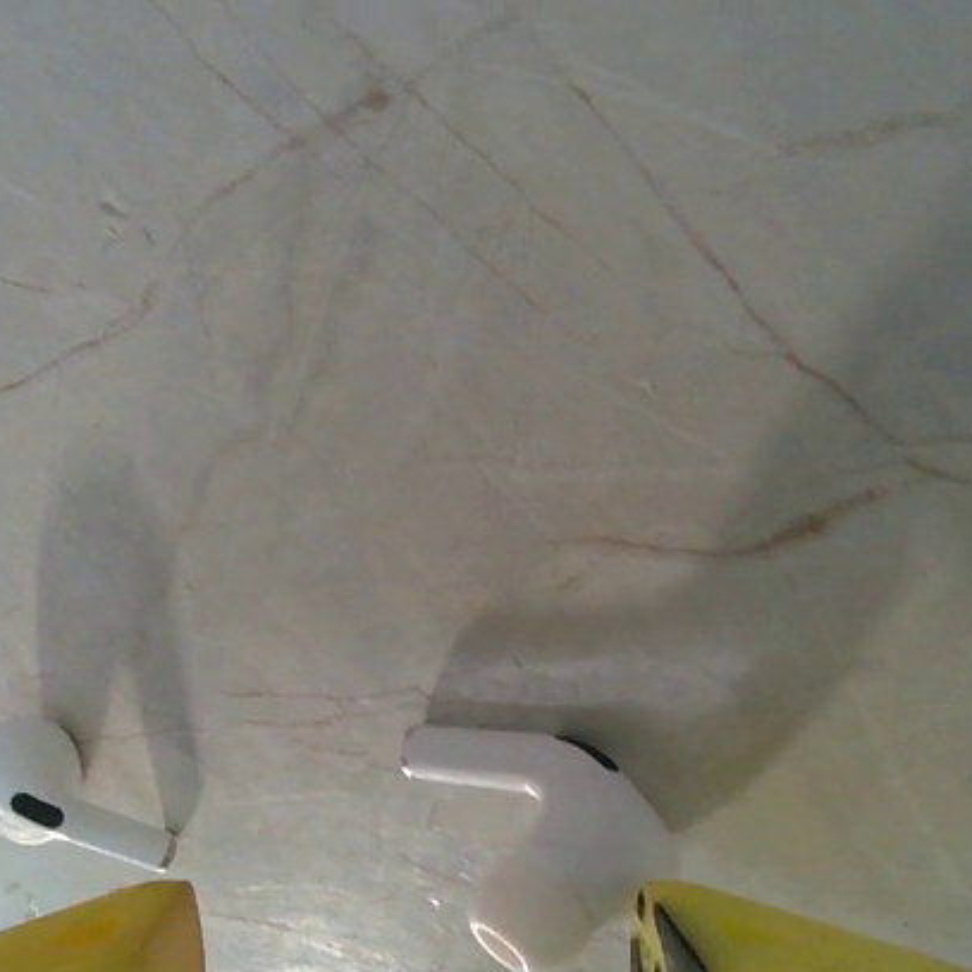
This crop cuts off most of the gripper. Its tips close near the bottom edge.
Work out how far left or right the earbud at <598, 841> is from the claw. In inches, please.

Right 0.7 inches

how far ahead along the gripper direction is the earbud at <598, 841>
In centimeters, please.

0.7 centimeters

